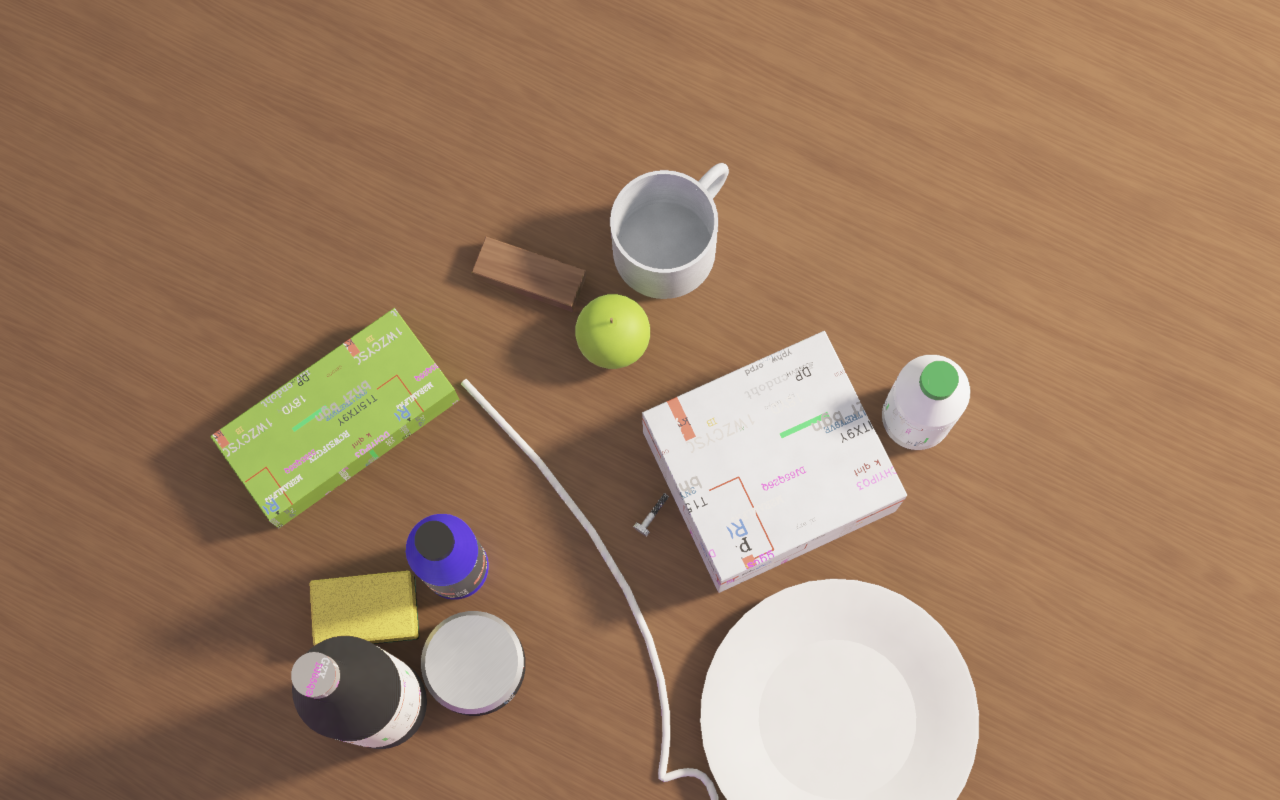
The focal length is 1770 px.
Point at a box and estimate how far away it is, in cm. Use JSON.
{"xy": [772, 461], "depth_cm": 145.7}
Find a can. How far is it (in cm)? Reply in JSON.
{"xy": [473, 663], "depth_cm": 146.5}
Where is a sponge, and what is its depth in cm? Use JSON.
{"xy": [365, 607], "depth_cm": 148.0}
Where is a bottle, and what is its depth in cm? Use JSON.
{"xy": [358, 693], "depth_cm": 127.0}
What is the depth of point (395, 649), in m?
1.503
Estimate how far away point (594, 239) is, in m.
1.585
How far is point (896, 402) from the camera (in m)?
1.459
